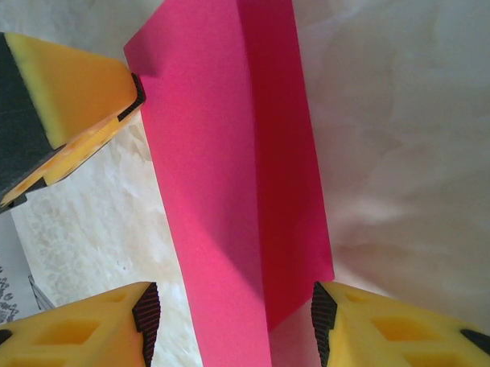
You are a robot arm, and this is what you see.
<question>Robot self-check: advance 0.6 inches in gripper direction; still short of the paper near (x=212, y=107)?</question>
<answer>Yes.</answer>
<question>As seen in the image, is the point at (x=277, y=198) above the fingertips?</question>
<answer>Yes.</answer>
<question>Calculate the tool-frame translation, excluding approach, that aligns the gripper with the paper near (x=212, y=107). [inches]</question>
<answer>Move 0.3 inches to the left and 1.9 inches up to align with the paper near (x=212, y=107).</answer>
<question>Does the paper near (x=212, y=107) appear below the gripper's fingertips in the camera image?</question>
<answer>No.</answer>
